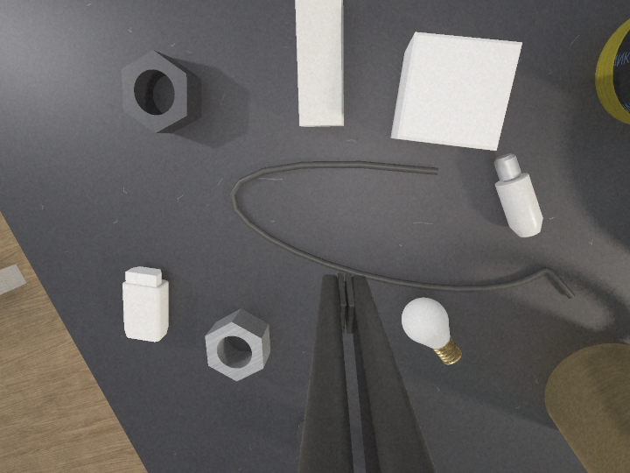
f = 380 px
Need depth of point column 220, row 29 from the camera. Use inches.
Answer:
8.7 inches.
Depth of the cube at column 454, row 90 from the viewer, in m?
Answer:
It's about 0.172 metres away.
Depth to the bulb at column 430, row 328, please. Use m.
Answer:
Around 0.222 metres.
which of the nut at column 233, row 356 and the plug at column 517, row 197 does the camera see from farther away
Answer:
The nut is more distant.
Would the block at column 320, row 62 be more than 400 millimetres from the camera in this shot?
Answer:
No
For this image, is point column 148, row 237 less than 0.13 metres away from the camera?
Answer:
No
